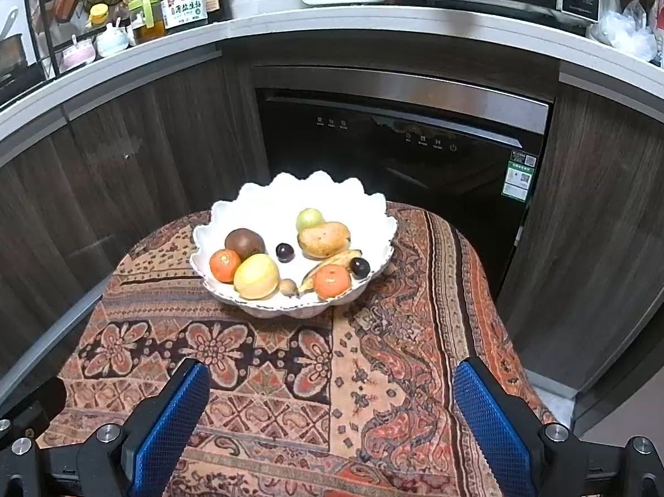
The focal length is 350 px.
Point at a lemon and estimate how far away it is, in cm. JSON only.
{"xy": [256, 277], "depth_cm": 42.6}
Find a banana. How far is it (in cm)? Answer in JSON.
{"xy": [343, 257], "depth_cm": 46.1}
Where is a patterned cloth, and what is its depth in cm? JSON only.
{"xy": [330, 476], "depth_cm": 28.5}
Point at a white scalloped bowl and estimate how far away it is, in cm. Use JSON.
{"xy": [268, 210], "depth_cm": 55.5}
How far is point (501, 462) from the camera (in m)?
0.074
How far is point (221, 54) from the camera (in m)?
0.619
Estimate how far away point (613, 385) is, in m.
0.537
